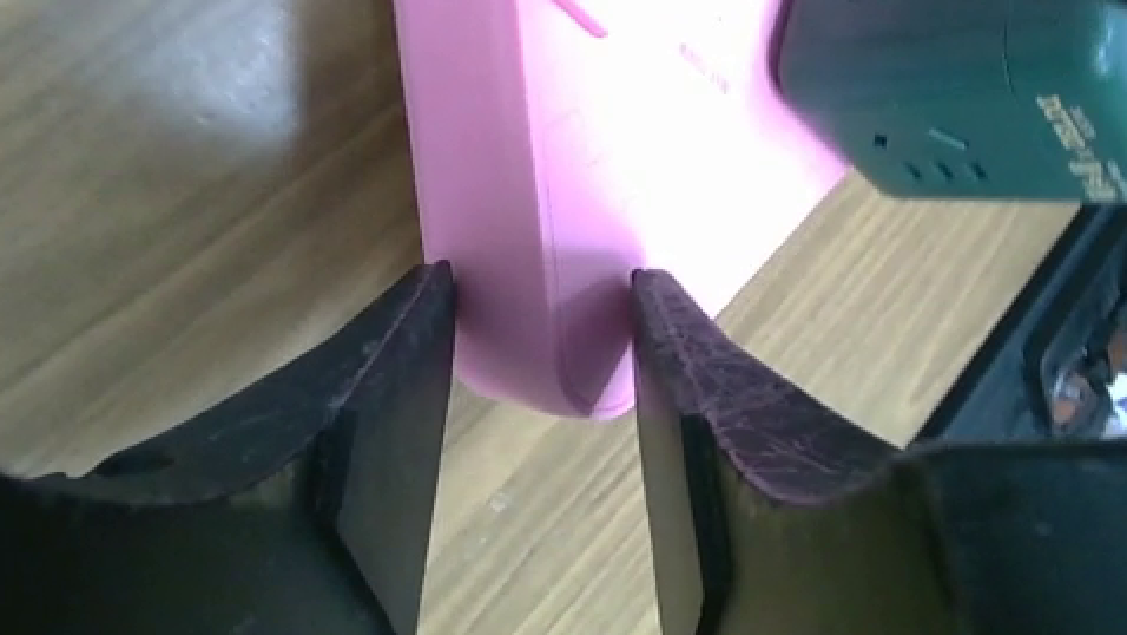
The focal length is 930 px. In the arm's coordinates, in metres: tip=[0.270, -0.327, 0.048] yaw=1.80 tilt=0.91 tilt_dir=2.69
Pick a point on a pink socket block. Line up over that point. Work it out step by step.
Pink socket block: at (600, 123)
Spot straight below the gripper: (540, 283)
Offset right in the picture ≈ 0.004 m
Offset up in the picture ≈ 0.027 m
Picture right, in the arm's axes = (cos(yaw), sin(yaw)) = (cos(1.80), sin(1.80)) = (-0.227, 0.974)
Picture up, in the arm's axes = (-sin(yaw), cos(yaw)) = (-0.974, -0.227)
Move = offset right * picture right + offset up * picture up = 0.004 * (-0.227, 0.974) + 0.027 * (-0.974, -0.227) = (-0.027, -0.002) m
New position = tip + move = (0.270, -0.327) + (-0.027, -0.002) = (0.243, -0.329) m
Distance to move = sqrt((-0.027)^2 + (-0.002)^2) = 0.027 m
Lined up before moving (within 0.02 m)? 0.027 >= 0.02, so no
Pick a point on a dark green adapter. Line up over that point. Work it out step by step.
Dark green adapter: at (951, 64)
Spot straight below the gripper: (540, 283)
Offset right in the picture ≈ 0.057 m
Offset up in the picture ≈ 0.034 m
Picture right, in the arm's axes = (cos(yaw), sin(yaw)) = (cos(1.80), sin(1.80)) = (-0.227, 0.974)
Picture up, in the arm's axes = (-sin(yaw), cos(yaw)) = (-0.974, -0.227)
Move = offset right * picture right + offset up * picture up = 0.057 * (-0.227, 0.974) + 0.034 * (-0.974, -0.227) = (-0.046, 0.048) m
New position = tip + move = (0.270, -0.327) + (-0.046, 0.048) = (0.224, -0.279) m
Distance to move = sqrt((-0.046)^2 + 0.048^2) = 0.066 m
Lined up before moving (within 0.02 m)? 0.066 >= 0.02, so no
